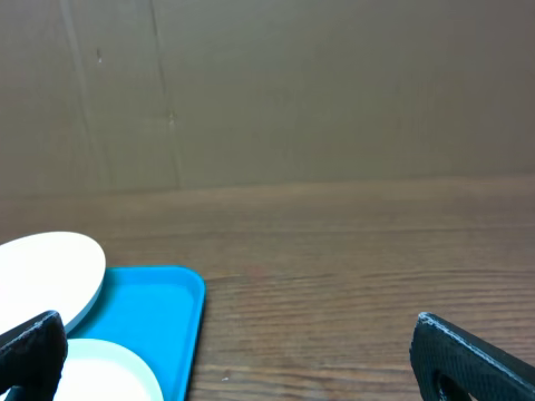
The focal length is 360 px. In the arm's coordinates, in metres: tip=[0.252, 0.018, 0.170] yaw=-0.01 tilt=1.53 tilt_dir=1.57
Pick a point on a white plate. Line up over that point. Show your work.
White plate: at (7, 292)
Spot straight below the gripper: below the picture
Gap right in the picture ≈ -0.275 m
Gap up in the picture ≈ 0.239 m
Picture right, in the arm's axes = (cos(yaw), sin(yaw)) = (cos(-0.01), sin(-0.01)) = (1.000, -0.010)
Picture up, in the arm's axes = (-sin(yaw), cos(yaw)) = (0.010, 1.000)
Move = gap right × picture right + gap up × picture up = -0.275 × (1.000, -0.010) + 0.239 × (0.010, 1.000) = (-0.273, 0.242) m
Goal = tip + move = (0.252, 0.018) + (-0.273, 0.242) = (-0.021, 0.260) m
Length of the move = √((-0.273)² + 0.242²) = 0.365 m
Lined up before moving (within 0.02 m)? 0.365 ≥ 0.02, so no
